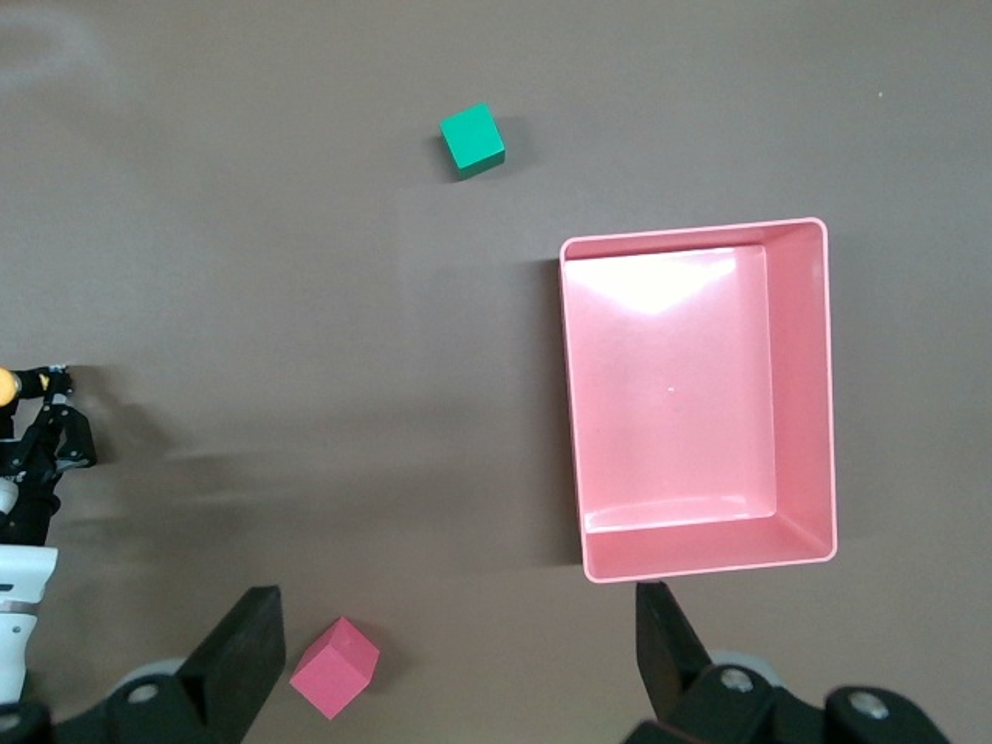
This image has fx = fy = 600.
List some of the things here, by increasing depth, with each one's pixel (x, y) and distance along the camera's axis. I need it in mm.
- green cube: [475, 143]; 572 mm
- pink cube: [341, 662]; 608 mm
- pink plastic bin: [699, 358]; 642 mm

